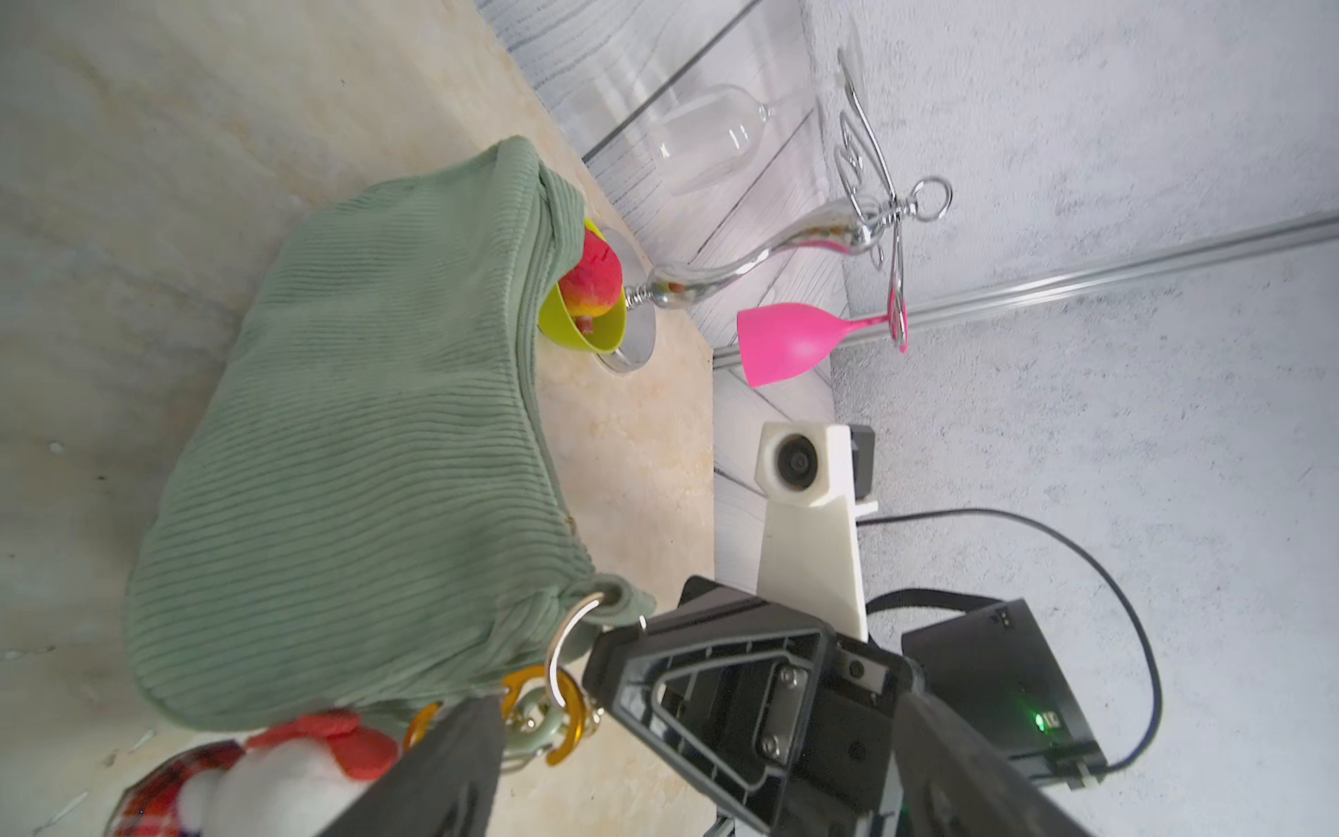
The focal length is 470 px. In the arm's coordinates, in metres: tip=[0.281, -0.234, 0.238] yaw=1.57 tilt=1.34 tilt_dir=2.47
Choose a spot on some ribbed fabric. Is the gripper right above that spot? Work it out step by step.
Ribbed fabric: at (365, 562)
Going straight down, the gripper lands at: (310, 693)
Gap right in the image ≈ 0.003 m
Gap up in the image ≈ 0.035 m
Image right, in the arm's axes = (cos(yaw), sin(yaw)) = (cos(1.57), sin(1.57)) = (0.001, 1.000)
Image up, in the arm's axes = (-sin(yaw), cos(yaw)) = (-1.000, 0.001)
Move = gap right × image right + gap up × image up = 0.003 × (0.001, 1.000) + 0.035 × (-1.000, 0.001) = (-0.035, 0.003) m
Goal = tip + move = (0.281, -0.234) + (-0.035, 0.003) = (0.246, -0.231) m
Distance to move = √((-0.035)² + 0.003²) = 0.035 m
Lined up (within 0.02 m)? 0.035 ≥ 0.02, so no
